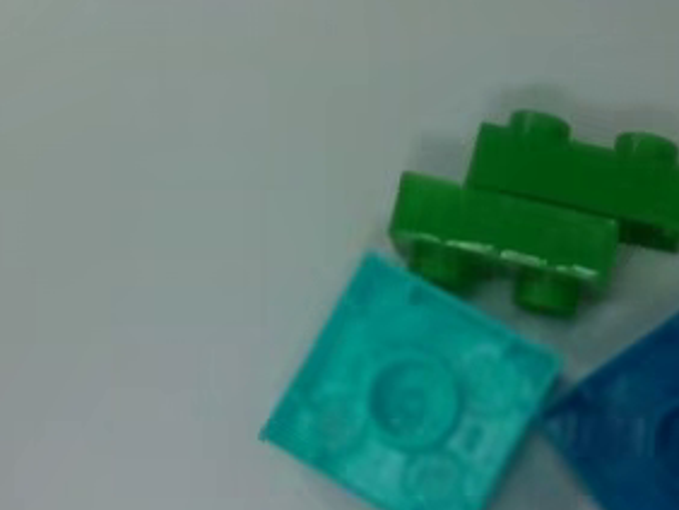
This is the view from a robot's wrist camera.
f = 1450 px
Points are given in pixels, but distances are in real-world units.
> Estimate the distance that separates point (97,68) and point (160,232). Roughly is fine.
3 cm
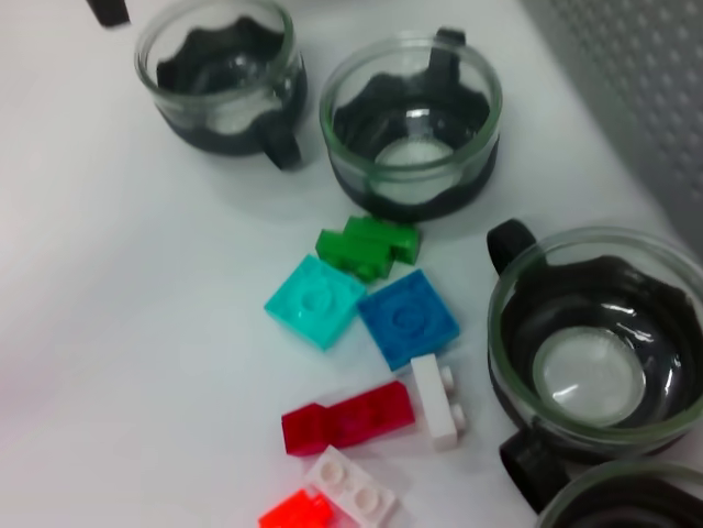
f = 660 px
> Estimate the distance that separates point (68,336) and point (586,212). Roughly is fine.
23 cm
